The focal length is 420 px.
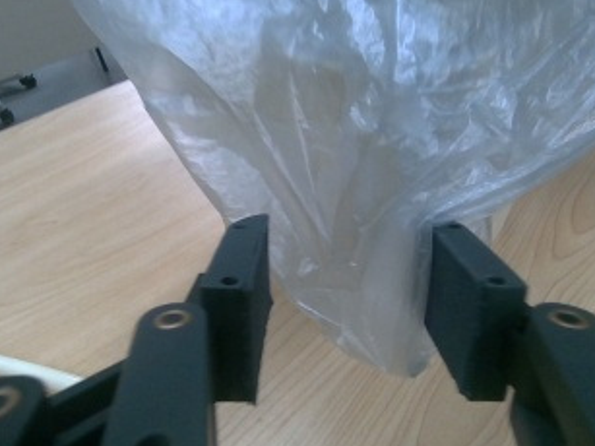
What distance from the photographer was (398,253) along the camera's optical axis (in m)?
0.101

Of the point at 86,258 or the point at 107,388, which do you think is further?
the point at 86,258

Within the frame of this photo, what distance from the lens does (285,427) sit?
187 millimetres

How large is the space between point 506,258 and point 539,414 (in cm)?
19.9

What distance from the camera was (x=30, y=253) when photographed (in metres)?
0.284

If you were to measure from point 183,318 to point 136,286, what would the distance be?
20.2 centimetres

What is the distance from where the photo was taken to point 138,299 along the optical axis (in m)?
0.248

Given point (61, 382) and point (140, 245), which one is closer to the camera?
point (61, 382)

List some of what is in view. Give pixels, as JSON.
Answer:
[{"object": "bag", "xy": [353, 187]}]

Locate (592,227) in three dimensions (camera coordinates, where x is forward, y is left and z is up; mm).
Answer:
(258, -183, -3)

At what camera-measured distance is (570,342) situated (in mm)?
63

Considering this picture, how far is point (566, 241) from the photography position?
252 mm

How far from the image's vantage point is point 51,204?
32.2 cm

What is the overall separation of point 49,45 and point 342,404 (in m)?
1.505

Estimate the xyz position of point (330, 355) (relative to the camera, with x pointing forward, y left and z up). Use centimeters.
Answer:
(21.1, -1.7, -6.7)

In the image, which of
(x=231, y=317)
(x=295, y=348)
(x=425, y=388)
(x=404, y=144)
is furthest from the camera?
(x=295, y=348)

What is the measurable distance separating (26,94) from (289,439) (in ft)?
7.271

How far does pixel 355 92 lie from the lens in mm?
101
